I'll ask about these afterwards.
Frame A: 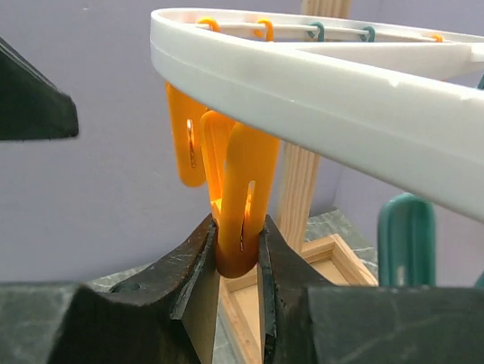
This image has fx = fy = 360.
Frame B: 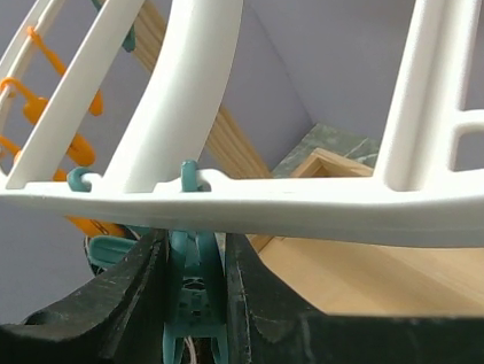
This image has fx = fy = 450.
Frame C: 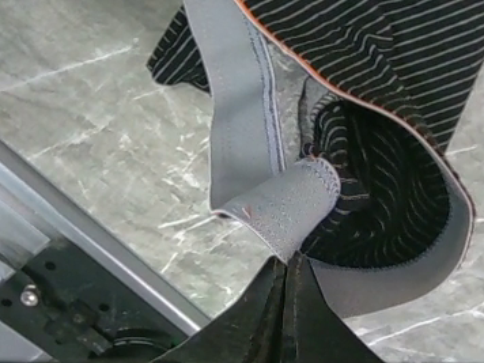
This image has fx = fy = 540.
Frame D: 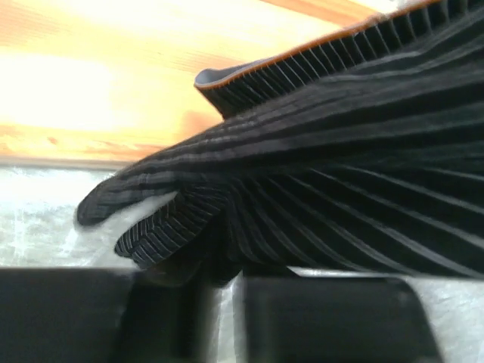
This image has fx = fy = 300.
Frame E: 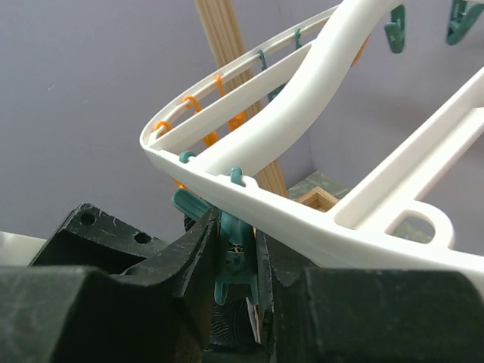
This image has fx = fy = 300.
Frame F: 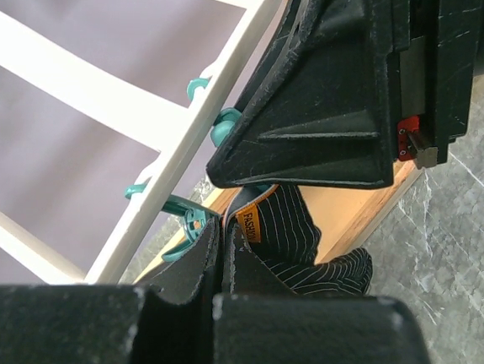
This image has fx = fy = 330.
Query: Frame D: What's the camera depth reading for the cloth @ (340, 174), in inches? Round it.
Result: 3
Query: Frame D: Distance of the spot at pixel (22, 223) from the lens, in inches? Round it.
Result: 10
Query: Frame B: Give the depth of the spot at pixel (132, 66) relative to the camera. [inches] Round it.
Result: 24
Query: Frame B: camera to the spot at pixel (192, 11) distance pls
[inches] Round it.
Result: 6
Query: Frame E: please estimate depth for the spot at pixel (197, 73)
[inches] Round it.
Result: 23
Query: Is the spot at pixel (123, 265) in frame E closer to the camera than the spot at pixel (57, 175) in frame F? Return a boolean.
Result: True
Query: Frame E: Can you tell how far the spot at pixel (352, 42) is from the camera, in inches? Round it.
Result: 7
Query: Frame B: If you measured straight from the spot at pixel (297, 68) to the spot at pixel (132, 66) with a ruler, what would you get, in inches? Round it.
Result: 11
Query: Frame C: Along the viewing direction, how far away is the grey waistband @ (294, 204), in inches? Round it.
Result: 6
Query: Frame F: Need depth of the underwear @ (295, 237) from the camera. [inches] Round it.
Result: 6
